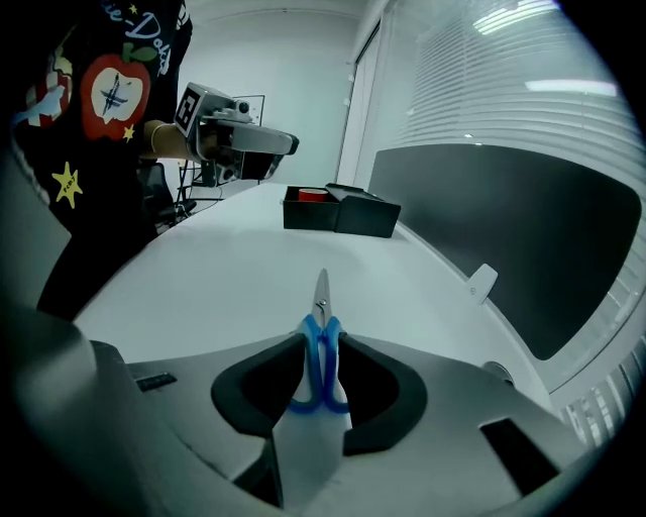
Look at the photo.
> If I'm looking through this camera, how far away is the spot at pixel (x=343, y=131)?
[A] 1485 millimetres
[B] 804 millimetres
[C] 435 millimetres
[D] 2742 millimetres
A
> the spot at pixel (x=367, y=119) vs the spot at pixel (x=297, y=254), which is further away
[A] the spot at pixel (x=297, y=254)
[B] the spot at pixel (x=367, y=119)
B
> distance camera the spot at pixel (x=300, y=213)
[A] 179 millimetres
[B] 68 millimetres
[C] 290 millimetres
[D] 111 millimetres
C
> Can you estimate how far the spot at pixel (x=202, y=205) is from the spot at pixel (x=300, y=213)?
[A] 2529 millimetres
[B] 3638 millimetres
A
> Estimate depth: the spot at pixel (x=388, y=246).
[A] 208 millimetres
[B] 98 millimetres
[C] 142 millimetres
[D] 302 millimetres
D
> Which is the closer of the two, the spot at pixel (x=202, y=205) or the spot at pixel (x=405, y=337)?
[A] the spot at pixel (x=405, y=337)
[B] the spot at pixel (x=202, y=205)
A
